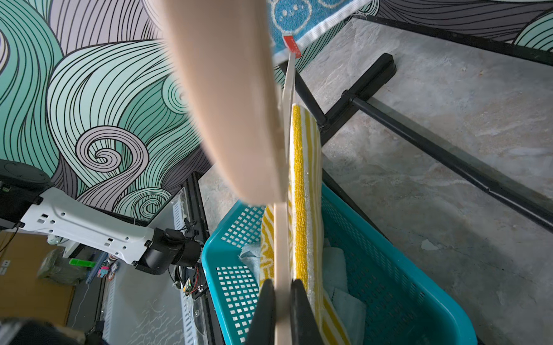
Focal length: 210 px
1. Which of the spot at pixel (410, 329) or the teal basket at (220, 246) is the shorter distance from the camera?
spot at pixel (410, 329)
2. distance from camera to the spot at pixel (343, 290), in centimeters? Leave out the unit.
32
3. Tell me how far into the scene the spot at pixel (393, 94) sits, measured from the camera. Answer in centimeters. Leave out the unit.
45
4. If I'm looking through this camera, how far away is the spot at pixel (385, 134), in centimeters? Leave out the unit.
42
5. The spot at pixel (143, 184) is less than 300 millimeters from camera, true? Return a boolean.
false
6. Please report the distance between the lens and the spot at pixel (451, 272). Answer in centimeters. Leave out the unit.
29
